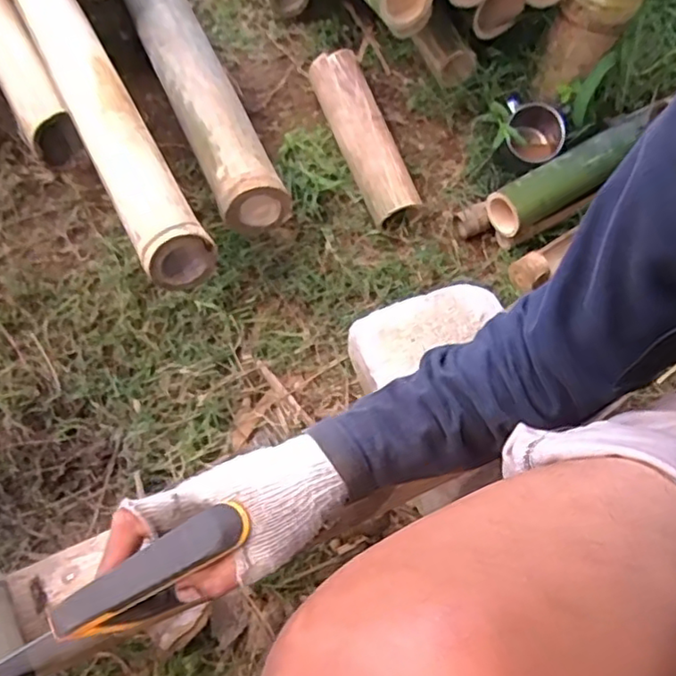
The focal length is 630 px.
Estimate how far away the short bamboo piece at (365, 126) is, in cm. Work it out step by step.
Endpoints: (324, 53), (399, 215)
True size ≈ 22.9 cm
Apparent size = √((399 − 324)² + (215 − 53)²) = 179 px
Depth = focal length × true size / apparent size = 630 × 22.9 / 179 = 80.6 cm
